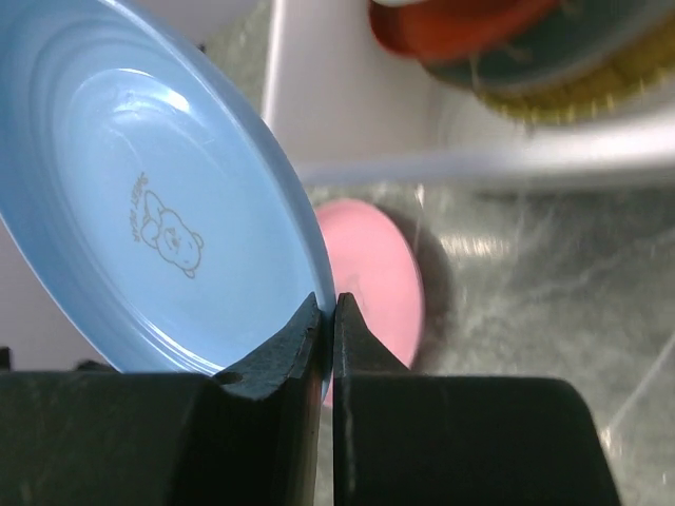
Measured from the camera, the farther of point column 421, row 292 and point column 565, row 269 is point column 421, row 292.
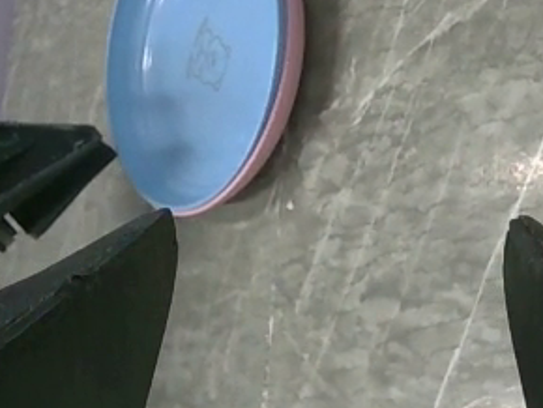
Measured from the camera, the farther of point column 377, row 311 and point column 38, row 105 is point column 38, row 105.
